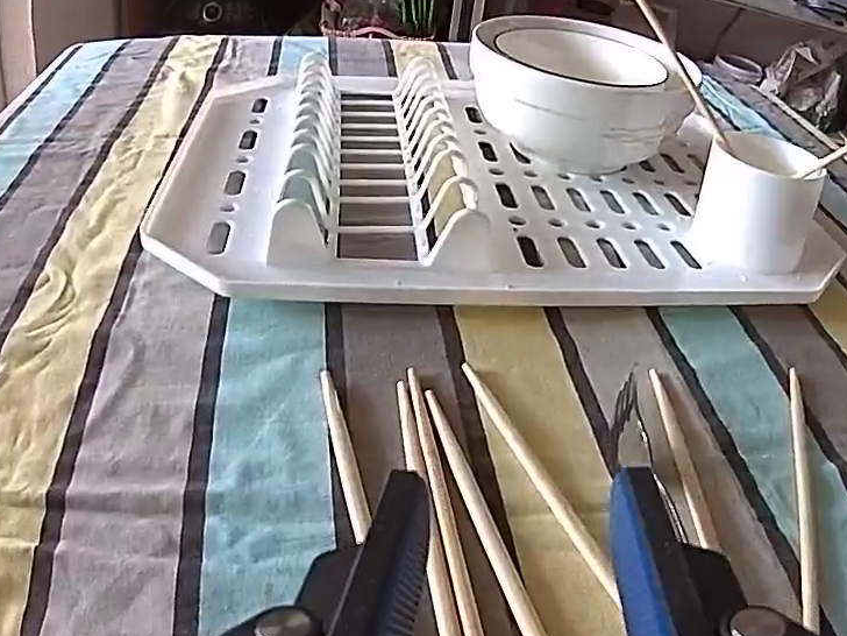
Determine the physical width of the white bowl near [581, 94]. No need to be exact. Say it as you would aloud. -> Thirteen centimetres.
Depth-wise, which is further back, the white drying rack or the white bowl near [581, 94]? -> The white bowl.
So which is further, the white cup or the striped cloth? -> The white cup.
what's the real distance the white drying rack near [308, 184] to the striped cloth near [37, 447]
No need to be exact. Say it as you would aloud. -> Eighteen centimetres.
